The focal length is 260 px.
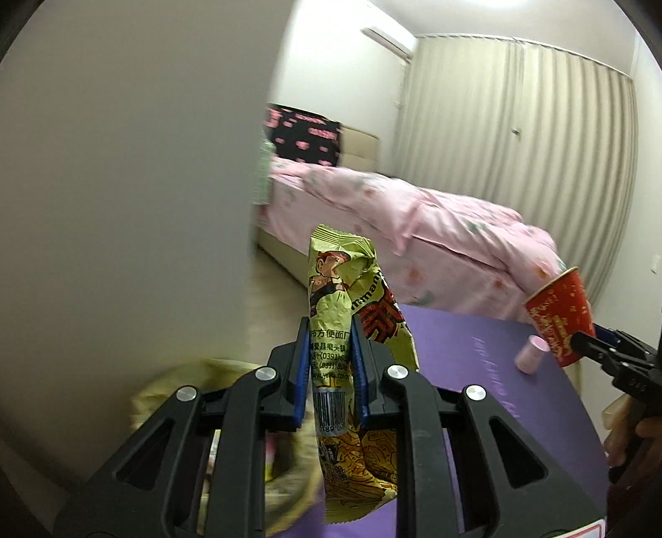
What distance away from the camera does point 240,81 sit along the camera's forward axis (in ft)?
0.608

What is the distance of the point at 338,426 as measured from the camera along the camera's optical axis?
3.37 inches

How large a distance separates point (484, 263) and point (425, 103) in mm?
2585

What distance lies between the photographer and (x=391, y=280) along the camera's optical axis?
0.969m

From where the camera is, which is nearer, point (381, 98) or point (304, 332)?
point (304, 332)

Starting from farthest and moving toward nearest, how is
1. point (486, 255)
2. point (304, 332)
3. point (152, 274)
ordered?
point (486, 255), point (152, 274), point (304, 332)

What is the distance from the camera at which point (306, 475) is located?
20.7cm

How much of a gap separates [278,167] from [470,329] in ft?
4.950

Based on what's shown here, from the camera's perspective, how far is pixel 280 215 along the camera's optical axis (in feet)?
5.021

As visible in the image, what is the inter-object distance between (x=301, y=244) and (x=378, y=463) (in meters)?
1.346

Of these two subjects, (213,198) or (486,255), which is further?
(486,255)

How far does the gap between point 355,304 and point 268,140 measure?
199.6 centimetres

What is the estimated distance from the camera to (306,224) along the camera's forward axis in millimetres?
1348

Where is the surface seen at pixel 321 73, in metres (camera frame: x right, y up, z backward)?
(-0.086, 1.845, -1.917)

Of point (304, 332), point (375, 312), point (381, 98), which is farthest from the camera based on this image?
point (381, 98)

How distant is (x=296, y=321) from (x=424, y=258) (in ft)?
2.239

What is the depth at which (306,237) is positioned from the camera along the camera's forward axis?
4.472 feet

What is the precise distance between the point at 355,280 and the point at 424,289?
2.622 ft

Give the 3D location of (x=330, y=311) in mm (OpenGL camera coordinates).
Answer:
(0, -18, -109)

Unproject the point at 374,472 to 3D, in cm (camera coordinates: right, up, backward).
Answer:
(1.9, -9.0, -8.6)

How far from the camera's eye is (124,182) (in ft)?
0.531

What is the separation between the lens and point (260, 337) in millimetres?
1074

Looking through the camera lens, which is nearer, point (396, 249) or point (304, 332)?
point (304, 332)
